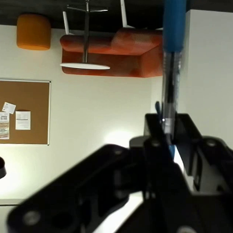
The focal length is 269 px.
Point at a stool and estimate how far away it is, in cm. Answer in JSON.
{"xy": [33, 32], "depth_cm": 433.9}
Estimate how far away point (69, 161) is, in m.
5.130
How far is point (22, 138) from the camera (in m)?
5.028
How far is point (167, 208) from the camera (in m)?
0.077
